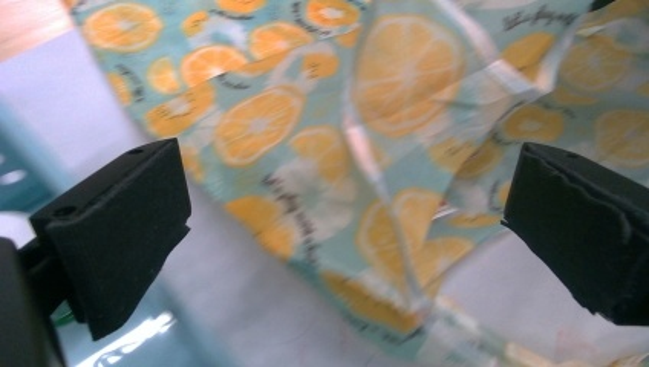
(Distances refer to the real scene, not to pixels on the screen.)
How far are the spot at x=400, y=317 and the spot at x=381, y=164 from each other?
about 6.2 cm
Depth reading at the spot at x=117, y=43?
about 23.0 cm
From the spot at x=394, y=308, how far is the spot at x=117, y=43?
about 24.8 cm
